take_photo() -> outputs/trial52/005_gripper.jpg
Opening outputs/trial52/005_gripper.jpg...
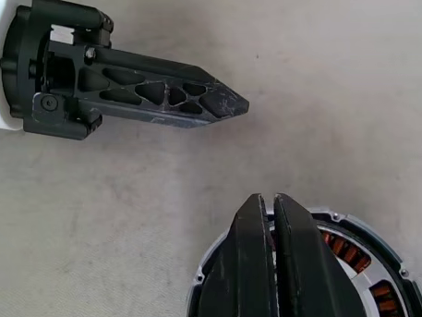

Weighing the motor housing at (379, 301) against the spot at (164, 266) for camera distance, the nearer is the motor housing at (379, 301).
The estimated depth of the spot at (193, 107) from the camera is 17 centimetres.
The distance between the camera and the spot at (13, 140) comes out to 20 centimetres.
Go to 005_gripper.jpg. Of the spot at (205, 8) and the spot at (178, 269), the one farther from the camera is the spot at (205, 8).
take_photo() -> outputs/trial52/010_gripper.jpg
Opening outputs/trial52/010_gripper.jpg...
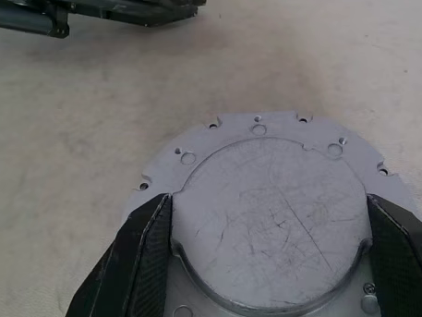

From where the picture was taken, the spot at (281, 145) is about 11 centimetres away.
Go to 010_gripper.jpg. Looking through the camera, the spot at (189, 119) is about 18 centimetres away.
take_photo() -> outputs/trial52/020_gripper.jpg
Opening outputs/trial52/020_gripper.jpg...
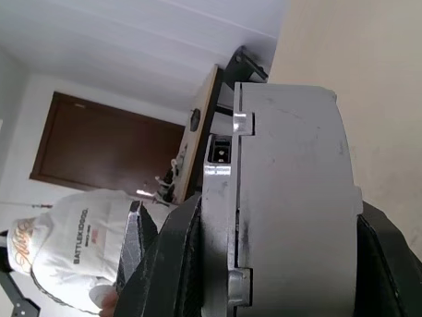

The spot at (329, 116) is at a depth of 8 centimetres.
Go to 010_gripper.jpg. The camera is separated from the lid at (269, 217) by 10 centimetres.
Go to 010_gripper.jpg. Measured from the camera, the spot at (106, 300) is 7 centimetres away.
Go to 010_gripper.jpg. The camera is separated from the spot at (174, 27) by 22 centimetres.
